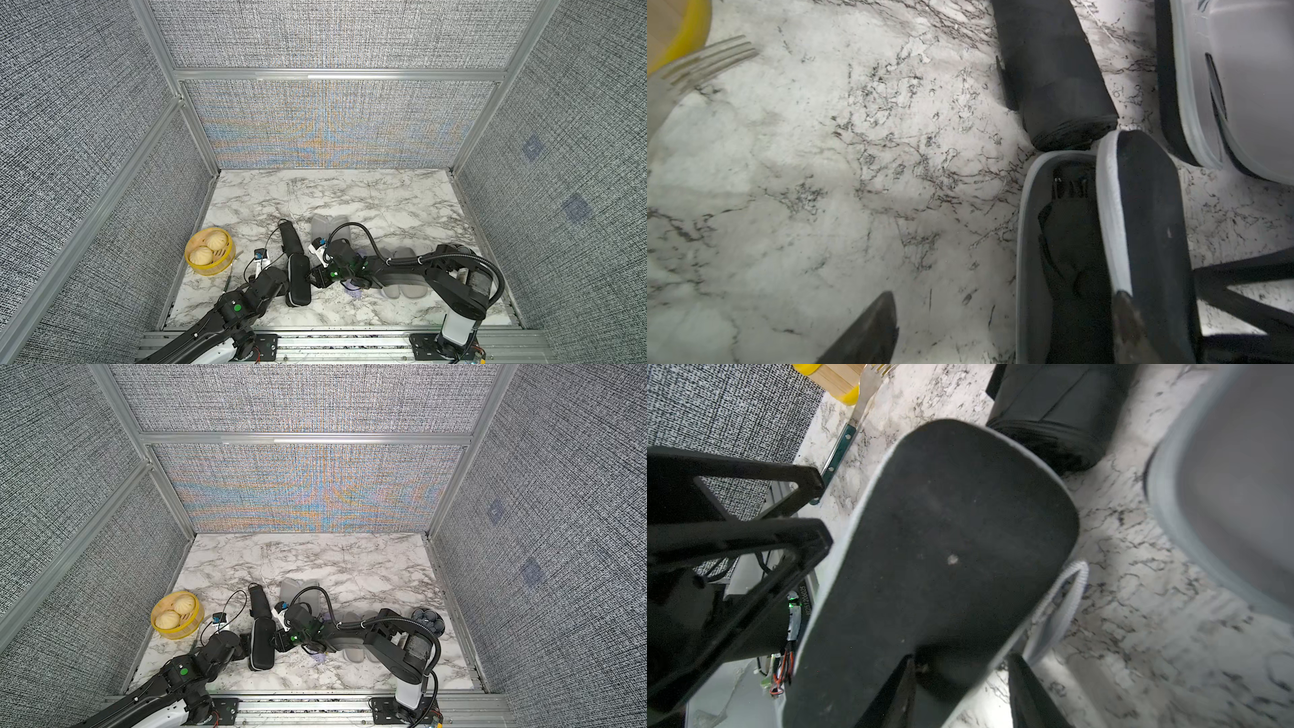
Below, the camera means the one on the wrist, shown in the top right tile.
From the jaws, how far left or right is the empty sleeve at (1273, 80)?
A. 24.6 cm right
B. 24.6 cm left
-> A
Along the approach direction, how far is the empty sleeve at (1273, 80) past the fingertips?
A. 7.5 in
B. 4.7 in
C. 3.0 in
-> A
